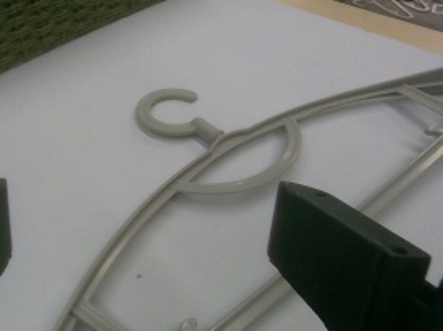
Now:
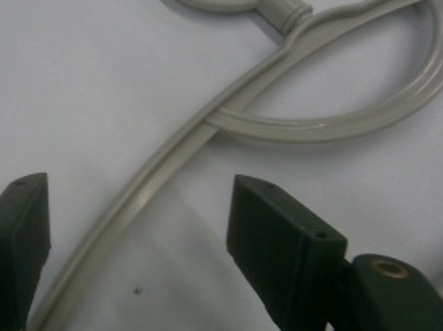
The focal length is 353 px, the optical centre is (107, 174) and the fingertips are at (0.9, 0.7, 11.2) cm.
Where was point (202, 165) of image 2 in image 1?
[171, 212]
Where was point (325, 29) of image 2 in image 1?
[231, 141]
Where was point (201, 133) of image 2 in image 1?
[167, 192]
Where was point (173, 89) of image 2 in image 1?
[152, 174]
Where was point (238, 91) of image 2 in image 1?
[186, 171]
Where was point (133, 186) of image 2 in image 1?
[129, 222]
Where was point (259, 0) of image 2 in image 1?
[196, 129]
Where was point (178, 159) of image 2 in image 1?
[156, 206]
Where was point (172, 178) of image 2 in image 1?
[152, 218]
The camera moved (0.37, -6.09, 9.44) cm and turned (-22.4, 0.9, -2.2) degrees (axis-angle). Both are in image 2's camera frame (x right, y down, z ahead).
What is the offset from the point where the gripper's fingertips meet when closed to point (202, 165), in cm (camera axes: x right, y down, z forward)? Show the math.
Match in image 1: (171, 212)
Lens distortion: small
Corrected for the turn = (171, 212) rotated by (22.4, -0.9, 2.2) degrees = (168, 74)
Shift in y = 74 − 165 = -91 px
Pixels from centre = 74 − 174 = -100 px
Depth = (focal length × move down − pixels from centre × move ahead) ÷ shift = (353 × (-6.09) − (-100) × 9.44) ÷ (-91) = (-2149.77 − (-944)) ÷ (-91) = -1205.77 ÷ (-91) = 13.3 cm
Right of the camera = (x − centre x) × depth ÷ focal length = (202 − 107) × 13.3 ÷ 353 = 3.6 cm
Down from the camera = (y − centre y) × depth ÷ focal length = (165 − 174) × 13.3 ÷ 353 = -0.3 cm
Offset = (right, down, depth) − fingertips = (3.6, -0.3, 13.3) − (0.9, 0.7, 11.2) = (2.7, -1.0, 2.1) cm
Between the fingers? no
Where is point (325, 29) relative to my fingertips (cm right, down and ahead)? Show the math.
Match in image 1: (231, 141)
Lens distortion: small
Corrected for the turn = (231, 141) rotated by (22.4, -0.9, 2.2) degrees = (244, -5)
Shift in x = 244 − 325 = -81 px
Pixels from centre = 244 − 107 = 137 px
Depth = (focal length × move right − pixels from centre × move ahead) ÷ shift = (353 × 0.37 − 137 × 9.44) ÷ (-81) = (130.61 − 1293.28) ÷ (-81) = -1162.67 ÷ (-81) = 14.4 cm
Right of the camera = (x − centre x) × depth ÷ focal length = (325 − 107) × 14.4 ÷ 353 = 8.9 cm
Down from the camera = (y − centre y) × depth ÷ focal length = (29 − 174) × 14.4 ÷ 353 = -5.9 cm
Offset = (right, down, depth) − fingertips = (8.9, -5.9, 14.4) − (0.9, 0.7, 11.2) = (8.0, -6.6, 3.2) cm
Between the fingers? no
